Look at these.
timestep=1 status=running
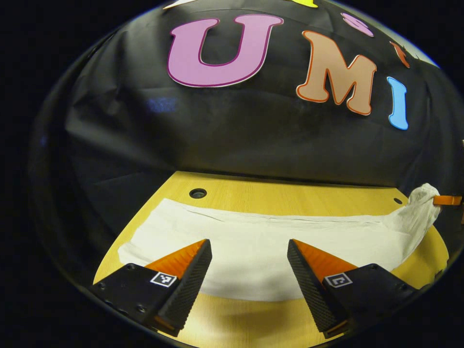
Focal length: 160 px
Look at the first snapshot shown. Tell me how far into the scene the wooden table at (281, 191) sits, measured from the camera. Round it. Its depth is about 49 cm.
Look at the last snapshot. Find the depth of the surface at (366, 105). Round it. Around 30 cm.
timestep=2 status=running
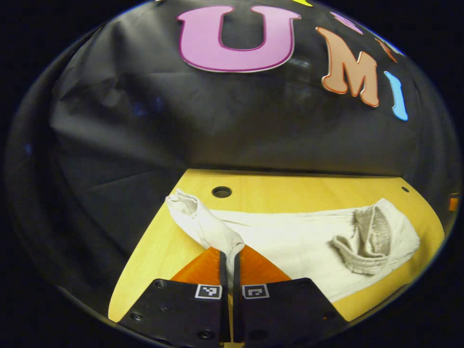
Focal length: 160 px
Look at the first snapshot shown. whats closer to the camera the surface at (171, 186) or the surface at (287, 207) The surface at (287, 207), I think.
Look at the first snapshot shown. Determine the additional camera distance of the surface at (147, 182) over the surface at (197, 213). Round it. 19 cm more distance.
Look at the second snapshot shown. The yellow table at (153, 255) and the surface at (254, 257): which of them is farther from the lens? Probably the yellow table at (153, 255).
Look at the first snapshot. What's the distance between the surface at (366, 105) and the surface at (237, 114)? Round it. That's roughly 42 cm.
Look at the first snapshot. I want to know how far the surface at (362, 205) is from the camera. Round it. Looks like 39 cm.
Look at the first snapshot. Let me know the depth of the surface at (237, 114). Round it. Roughly 42 cm from the viewpoint.
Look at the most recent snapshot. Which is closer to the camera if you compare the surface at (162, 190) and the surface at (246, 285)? The surface at (246, 285) sits closer.
